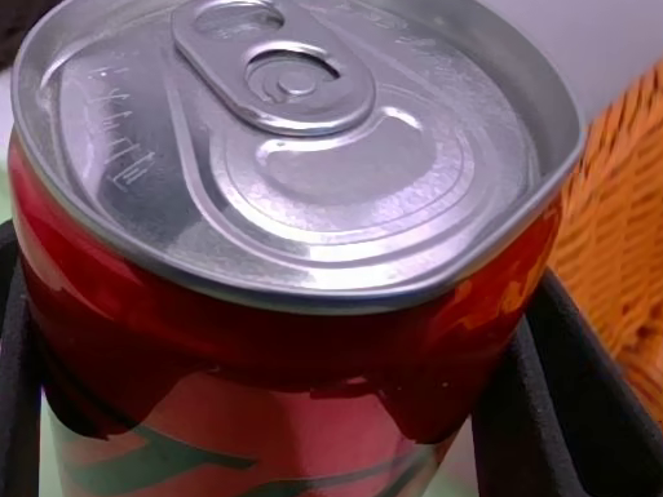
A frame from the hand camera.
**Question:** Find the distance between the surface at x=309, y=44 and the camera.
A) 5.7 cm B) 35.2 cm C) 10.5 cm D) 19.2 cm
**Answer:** C) 10.5 cm

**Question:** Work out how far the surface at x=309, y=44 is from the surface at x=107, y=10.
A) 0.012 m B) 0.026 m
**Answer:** B) 0.026 m

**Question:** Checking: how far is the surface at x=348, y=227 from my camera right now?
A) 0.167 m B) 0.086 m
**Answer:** B) 0.086 m

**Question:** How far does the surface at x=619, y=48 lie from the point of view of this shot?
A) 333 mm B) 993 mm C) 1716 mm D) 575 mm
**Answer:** A) 333 mm

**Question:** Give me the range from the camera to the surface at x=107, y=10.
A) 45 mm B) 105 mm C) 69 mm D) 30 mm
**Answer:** B) 105 mm

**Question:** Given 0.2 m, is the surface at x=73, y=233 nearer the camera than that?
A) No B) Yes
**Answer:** B) Yes

